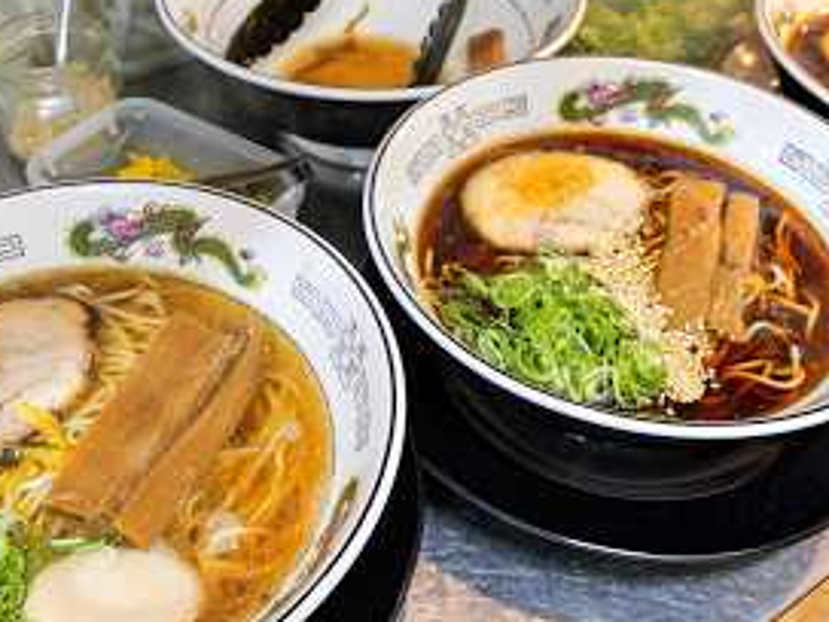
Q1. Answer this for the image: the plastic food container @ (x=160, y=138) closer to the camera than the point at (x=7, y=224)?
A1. No

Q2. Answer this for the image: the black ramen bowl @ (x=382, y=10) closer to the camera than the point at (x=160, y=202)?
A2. No

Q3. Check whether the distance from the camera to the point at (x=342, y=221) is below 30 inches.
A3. Yes

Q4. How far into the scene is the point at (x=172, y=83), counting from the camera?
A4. 65.4 centimeters

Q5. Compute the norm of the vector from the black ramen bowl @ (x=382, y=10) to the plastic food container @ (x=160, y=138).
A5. 13.8 centimeters

